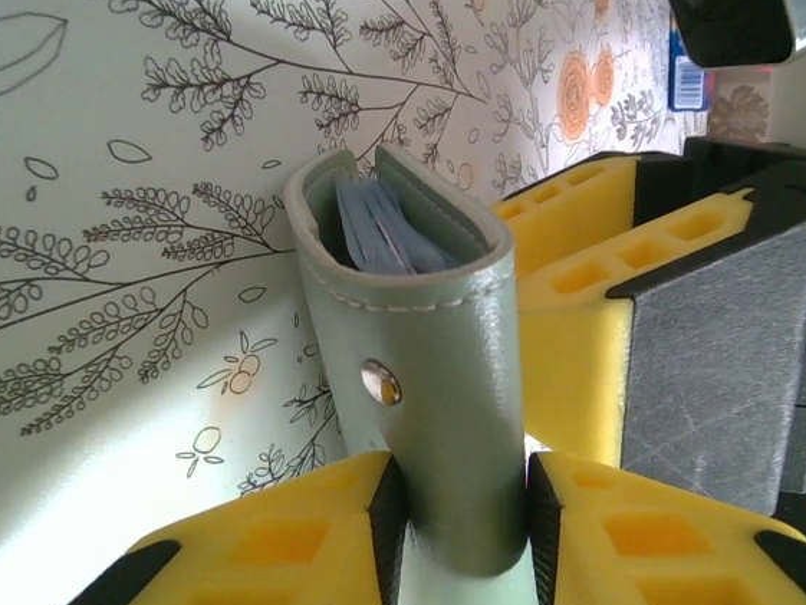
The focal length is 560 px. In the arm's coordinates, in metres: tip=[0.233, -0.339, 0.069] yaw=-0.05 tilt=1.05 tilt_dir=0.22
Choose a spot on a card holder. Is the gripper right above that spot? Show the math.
Card holder: at (417, 348)
Going straight down, the gripper lands at: (253, 404)
Gap right in the image ≈ -0.019 m, ignoring height (the point only appears right of the landing spot because of the viewpoint)
Gap up in the image ≈ 0.029 m
Image right, in the arm's axes = (cos(yaw), sin(yaw)) = (cos(-0.05), sin(-0.05)) = (0.999, -0.050)
Image up, in the arm's axes = (-sin(yaw), cos(yaw)) = (0.050, 0.999)
Move = gap right · image right + gap up · image up = -0.019 · (0.999, -0.050) + 0.029 · (0.050, 0.999) = (-0.018, 0.030) m
New position = tip + move = (0.233, -0.339) + (-0.018, 0.030) = (0.215, -0.309) m
Distance to move = √((-0.018)² + 0.030²) = 0.035 m
Lined up (within 0.02 m)? 0.035 ≥ 0.02, so no
